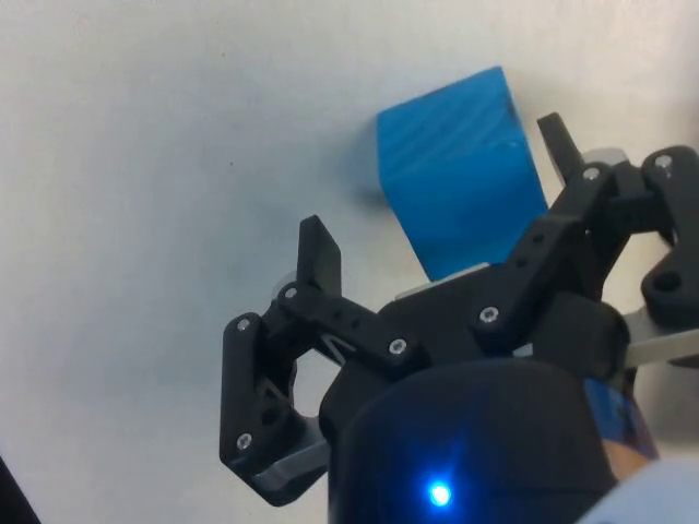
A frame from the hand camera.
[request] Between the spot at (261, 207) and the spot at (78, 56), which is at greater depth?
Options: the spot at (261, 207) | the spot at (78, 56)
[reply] the spot at (261, 207)
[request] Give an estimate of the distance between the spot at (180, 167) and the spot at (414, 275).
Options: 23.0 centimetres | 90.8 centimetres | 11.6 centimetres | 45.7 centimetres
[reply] 11.6 centimetres
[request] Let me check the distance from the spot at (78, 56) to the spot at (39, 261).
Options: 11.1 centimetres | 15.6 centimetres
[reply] 11.1 centimetres
